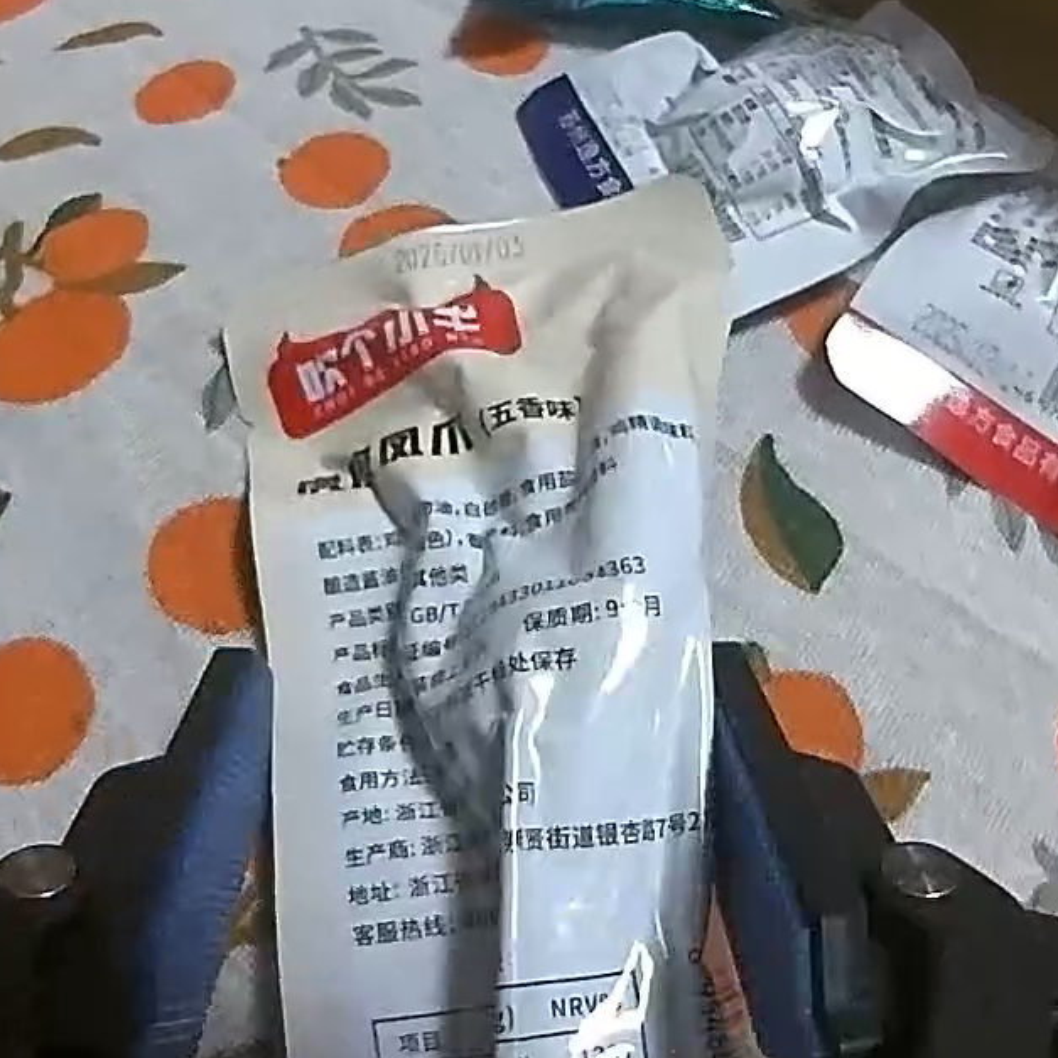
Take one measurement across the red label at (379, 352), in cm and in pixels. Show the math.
Real size ≈ 3.7 cm
Endpoints: (271, 397), (510, 299)
Apparent size = √((510 - 271)² + (397 - 299)²) = 258 px
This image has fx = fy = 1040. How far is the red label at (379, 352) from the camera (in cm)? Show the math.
Distance from the camera = focal length · real size / apparent size = 1040 · 3.7 / 258 = 14.9 cm
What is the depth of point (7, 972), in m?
0.062
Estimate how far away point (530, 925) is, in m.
0.085
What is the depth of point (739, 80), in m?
0.169
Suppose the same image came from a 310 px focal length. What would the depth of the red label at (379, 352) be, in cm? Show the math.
Distance from the camera = focal length · real size / apparent size = 310 · 3.7 / 258 = 4.4 cm
